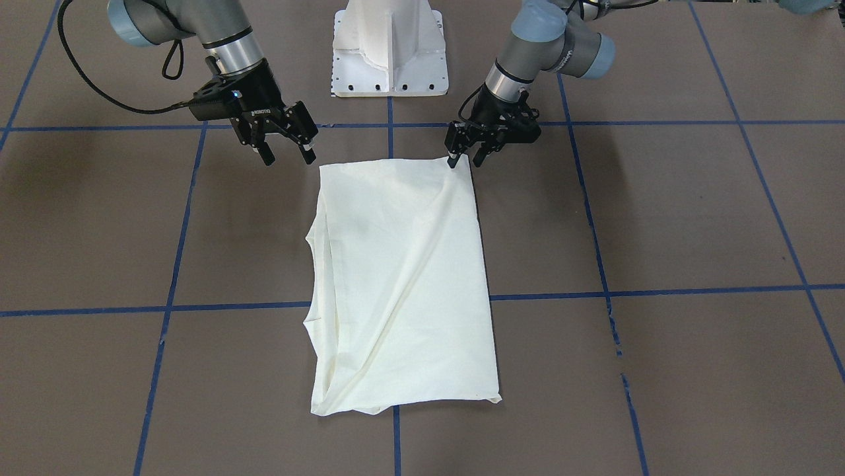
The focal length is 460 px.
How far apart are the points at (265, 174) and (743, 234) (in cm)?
98.0
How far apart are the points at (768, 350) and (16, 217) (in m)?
1.425
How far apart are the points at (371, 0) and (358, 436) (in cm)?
80.4
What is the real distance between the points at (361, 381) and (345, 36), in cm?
74.5
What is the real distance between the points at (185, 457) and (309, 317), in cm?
28.2
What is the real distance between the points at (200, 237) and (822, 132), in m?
1.385
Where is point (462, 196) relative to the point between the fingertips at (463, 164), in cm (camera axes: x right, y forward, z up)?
-0.4, -3.6, -6.9
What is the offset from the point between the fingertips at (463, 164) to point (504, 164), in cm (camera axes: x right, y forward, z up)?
9.1, 2.7, 0.5
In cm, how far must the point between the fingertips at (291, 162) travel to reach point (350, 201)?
15.1
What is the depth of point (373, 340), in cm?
78.6
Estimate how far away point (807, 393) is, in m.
0.798
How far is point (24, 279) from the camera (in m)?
0.818
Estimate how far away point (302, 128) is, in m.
0.720
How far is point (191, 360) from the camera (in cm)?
77.8
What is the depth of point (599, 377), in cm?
78.9
